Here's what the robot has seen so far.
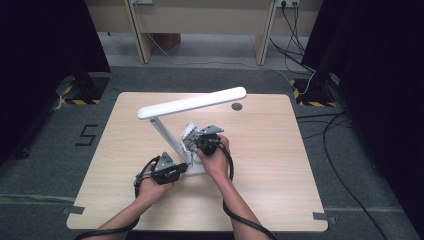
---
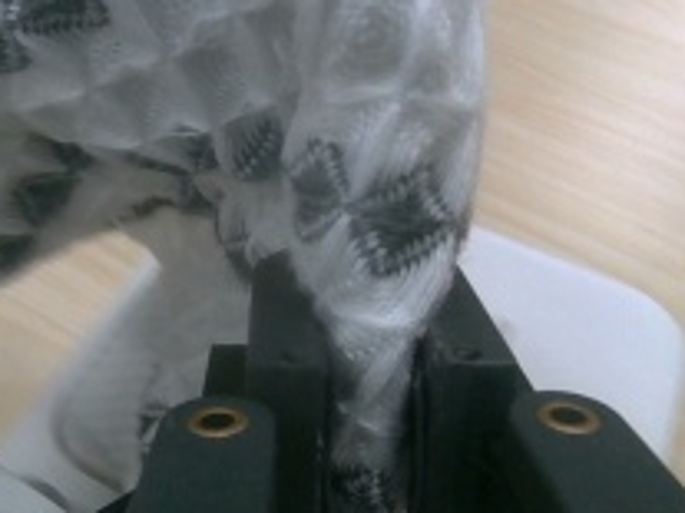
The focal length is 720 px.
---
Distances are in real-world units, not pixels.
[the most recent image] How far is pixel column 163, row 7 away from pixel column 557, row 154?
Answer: They're about 17.0 centimeters apart.
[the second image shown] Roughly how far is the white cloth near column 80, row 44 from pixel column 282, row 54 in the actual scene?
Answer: ~2.2 centimeters
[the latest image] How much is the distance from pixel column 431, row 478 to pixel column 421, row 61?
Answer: Straight line: 4.4 centimeters.
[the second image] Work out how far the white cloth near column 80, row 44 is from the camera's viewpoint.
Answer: About 7.5 centimeters.
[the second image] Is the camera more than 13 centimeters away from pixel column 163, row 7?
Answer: no
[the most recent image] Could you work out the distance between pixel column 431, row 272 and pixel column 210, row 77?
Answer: About 3.3 centimeters apart.
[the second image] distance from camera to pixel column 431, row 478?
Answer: Looks like 7.7 centimeters.
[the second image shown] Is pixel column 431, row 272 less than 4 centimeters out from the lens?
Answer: no
